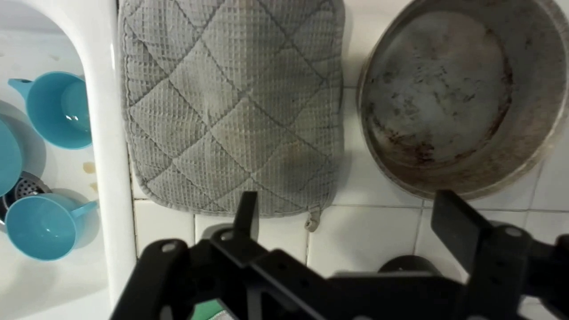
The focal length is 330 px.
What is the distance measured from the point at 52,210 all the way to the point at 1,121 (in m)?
0.141

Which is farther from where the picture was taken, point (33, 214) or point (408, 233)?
point (33, 214)

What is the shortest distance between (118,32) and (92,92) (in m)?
0.055

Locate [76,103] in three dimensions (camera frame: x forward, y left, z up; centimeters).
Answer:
(44.3, 28.5, 7.9)

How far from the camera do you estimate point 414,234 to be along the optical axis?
0.330 m

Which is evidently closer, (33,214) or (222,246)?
(222,246)

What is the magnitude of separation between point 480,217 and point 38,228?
58.4cm

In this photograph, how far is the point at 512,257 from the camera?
9.4cm

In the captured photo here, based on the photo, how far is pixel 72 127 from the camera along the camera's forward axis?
444 mm

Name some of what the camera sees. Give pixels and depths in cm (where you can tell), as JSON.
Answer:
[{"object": "sink", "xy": [104, 133], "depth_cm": 28.4}, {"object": "grey mat", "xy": [235, 106]}]

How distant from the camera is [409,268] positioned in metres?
0.316

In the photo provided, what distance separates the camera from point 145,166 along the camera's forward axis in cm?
28.6

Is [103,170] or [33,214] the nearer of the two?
[103,170]

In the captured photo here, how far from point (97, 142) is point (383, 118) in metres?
0.255

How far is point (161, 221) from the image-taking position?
1.025 feet

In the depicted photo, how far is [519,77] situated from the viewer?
279 mm

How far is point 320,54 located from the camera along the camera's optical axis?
0.801ft

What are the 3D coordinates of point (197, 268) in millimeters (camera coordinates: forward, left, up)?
(110, 30, -36)
